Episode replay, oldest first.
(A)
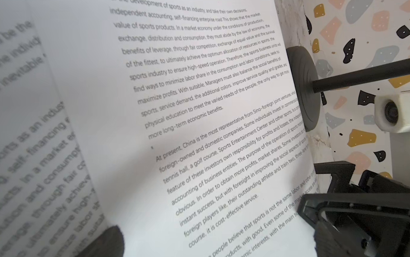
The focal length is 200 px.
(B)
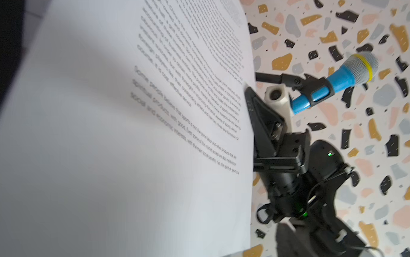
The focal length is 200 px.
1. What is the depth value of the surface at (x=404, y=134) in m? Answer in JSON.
{"result_m": 0.503}
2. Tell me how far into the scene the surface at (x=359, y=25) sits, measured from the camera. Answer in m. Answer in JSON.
{"result_m": 0.510}
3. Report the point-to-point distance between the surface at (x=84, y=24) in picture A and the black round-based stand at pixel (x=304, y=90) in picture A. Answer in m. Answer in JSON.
{"result_m": 0.241}
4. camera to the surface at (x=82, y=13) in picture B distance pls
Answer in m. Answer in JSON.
{"result_m": 0.081}
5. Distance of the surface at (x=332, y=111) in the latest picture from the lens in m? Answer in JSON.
{"result_m": 0.528}
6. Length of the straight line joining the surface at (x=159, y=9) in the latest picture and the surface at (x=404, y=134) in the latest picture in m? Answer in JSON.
{"result_m": 0.688}
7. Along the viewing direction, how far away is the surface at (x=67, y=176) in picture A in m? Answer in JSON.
{"result_m": 0.087}
